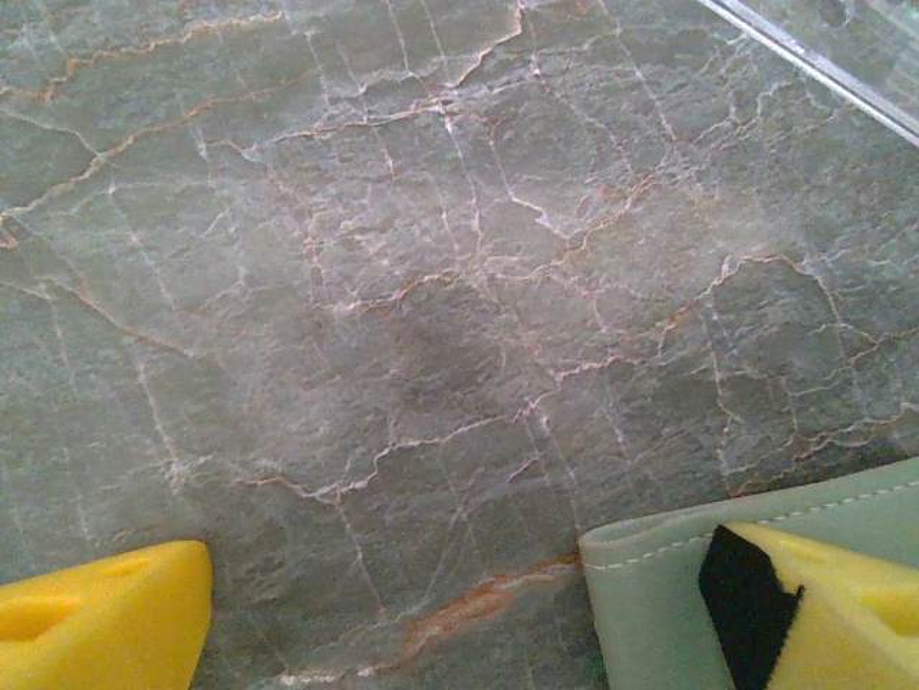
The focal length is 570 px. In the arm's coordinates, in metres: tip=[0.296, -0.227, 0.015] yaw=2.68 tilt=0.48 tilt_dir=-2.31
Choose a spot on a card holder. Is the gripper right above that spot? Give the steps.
Card holder: pixel (654, 605)
Spot straight below the gripper: (455, 543)
Gap right in the image: about 0.031 m
Gap up in the image: about -0.008 m
Image right, in the arm's axes = (cos(yaw), sin(yaw)) = (cos(2.68), sin(2.68)) = (-0.895, 0.445)
Image up, in the arm's axes = (-sin(yaw), cos(yaw)) = (-0.445, -0.895)
Move = gap right * image right + gap up * image up = 0.031 * (-0.895, 0.445) + (-0.008) * (-0.445, -0.895) = (-0.024, 0.021) m
Target = tip + move = (0.296, -0.227) + (-0.024, 0.021) = (0.272, -0.206) m
Distance to move = sqrt((-0.024)^2 + 0.021^2) = 0.032 m
Lined up (within 0.02 m)? 0.032 >= 0.02, so no
